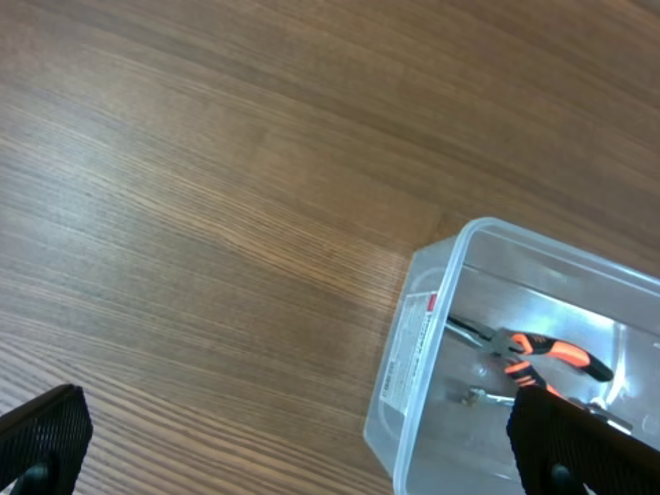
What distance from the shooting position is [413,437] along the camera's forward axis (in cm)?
25.9

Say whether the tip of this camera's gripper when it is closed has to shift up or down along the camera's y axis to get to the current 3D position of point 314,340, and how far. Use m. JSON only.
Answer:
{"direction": "down", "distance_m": 0.039}

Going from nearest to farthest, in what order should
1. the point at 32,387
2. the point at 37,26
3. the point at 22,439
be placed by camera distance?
the point at 22,439
the point at 32,387
the point at 37,26

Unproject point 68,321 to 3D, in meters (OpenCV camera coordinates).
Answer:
(-0.189, 0.053, 0.309)

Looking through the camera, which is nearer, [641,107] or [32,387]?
[32,387]

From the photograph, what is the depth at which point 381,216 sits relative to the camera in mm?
375

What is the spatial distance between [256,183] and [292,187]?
1.13 inches

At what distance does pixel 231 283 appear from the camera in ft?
1.115

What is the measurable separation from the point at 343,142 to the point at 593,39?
281mm

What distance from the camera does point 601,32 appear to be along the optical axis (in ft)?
1.479

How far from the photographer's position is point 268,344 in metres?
0.342

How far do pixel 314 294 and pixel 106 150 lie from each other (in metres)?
0.194

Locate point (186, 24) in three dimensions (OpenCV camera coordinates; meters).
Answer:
(-0.116, -0.181, 0.354)

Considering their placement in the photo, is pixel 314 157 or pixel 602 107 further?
pixel 602 107

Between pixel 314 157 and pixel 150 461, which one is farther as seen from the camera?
pixel 314 157

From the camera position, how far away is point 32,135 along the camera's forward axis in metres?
0.316

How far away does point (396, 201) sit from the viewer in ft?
1.247

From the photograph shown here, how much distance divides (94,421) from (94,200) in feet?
0.526

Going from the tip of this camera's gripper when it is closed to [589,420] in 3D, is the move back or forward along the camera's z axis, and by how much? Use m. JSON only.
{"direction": "back", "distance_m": 0.018}

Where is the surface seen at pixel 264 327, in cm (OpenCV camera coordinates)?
(-5.1, 6.2, 34.2)

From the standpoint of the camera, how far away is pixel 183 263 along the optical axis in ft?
1.091

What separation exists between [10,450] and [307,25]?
383 millimetres

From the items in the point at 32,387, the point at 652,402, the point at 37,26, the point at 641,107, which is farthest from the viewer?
the point at 641,107

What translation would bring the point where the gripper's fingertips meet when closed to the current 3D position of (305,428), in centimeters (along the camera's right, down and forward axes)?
(-1.2, 10.5, 24.7)

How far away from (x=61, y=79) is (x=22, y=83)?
27 millimetres

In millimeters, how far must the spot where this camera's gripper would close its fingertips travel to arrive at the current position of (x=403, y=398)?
200

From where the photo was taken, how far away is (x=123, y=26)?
341 millimetres
